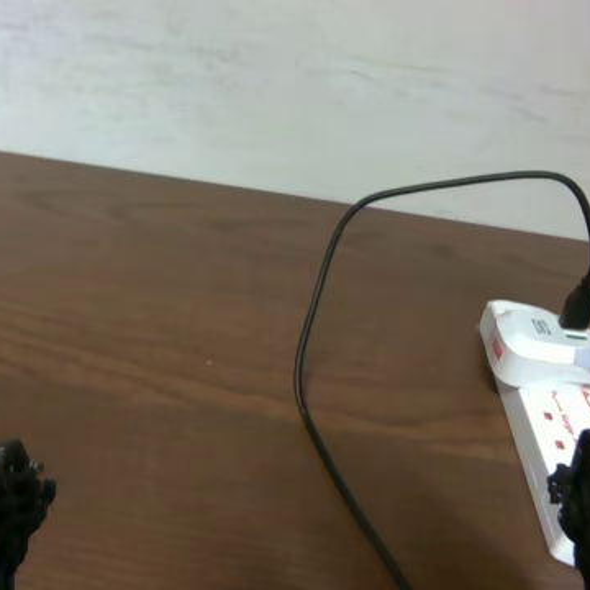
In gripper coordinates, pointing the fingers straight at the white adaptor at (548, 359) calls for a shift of 0.162 m right and 0.107 m down.
